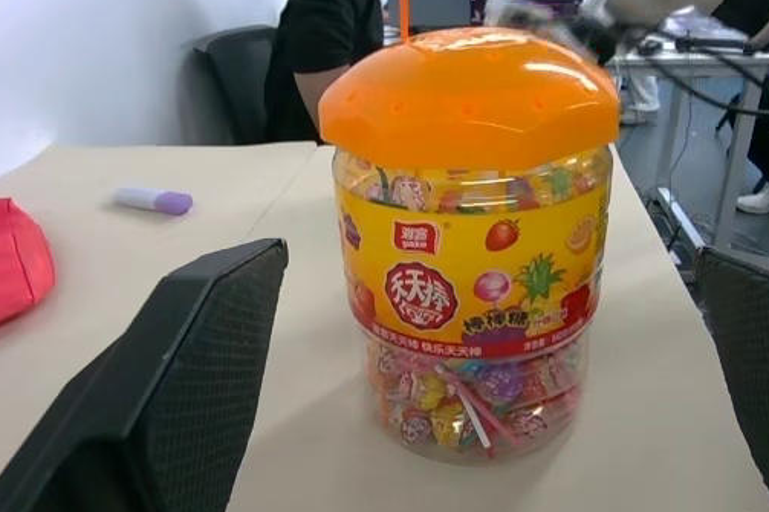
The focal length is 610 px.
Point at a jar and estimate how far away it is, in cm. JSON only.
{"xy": [471, 133], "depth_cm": 20.8}
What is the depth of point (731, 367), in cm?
9.1
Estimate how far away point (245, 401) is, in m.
0.08
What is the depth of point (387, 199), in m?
0.23
